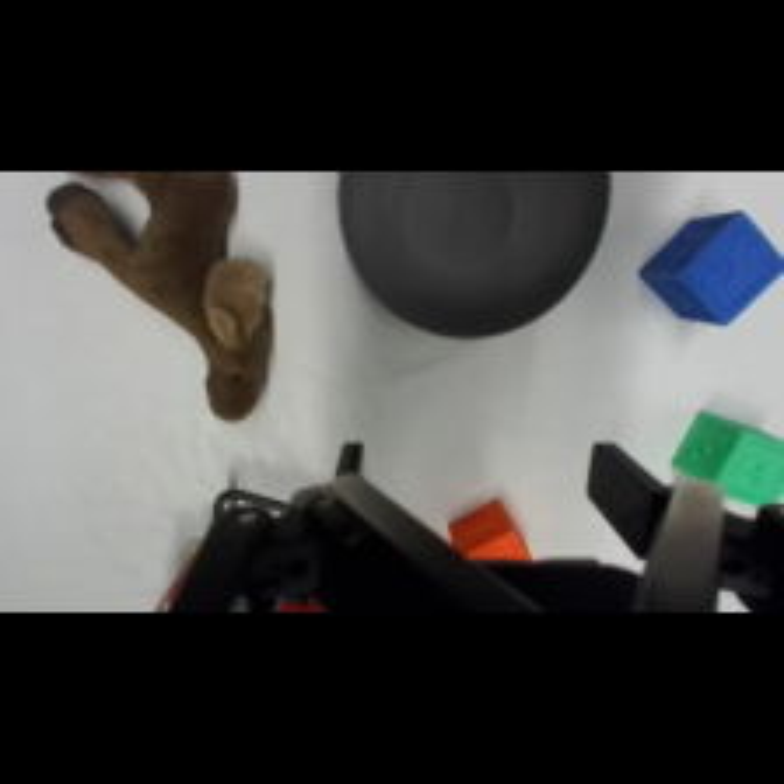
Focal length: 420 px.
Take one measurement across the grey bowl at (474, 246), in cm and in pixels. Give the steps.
Actual span: about 16.7 cm
Edges: (348, 255), (593, 255)
Span in pixels = 593 - 348 = 245 px
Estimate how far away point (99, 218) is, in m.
0.29
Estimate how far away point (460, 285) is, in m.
0.34
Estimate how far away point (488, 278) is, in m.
0.33
